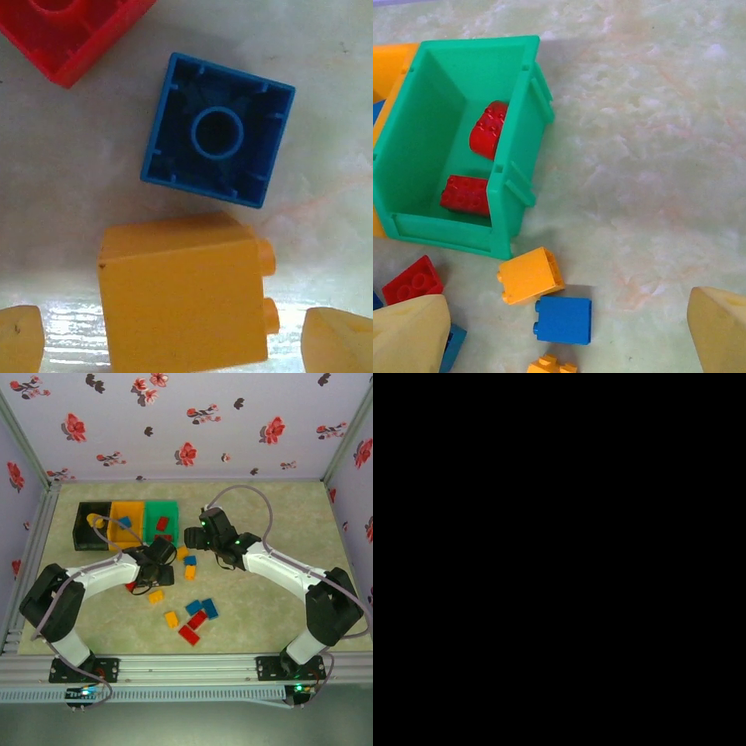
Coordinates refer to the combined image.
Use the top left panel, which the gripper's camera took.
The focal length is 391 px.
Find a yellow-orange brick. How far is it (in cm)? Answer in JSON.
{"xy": [183, 305], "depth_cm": 9.1}
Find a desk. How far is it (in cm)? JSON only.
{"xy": [49, 141], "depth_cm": 11.4}
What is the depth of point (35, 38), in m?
0.091
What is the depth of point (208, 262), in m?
0.091
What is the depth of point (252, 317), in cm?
9.3
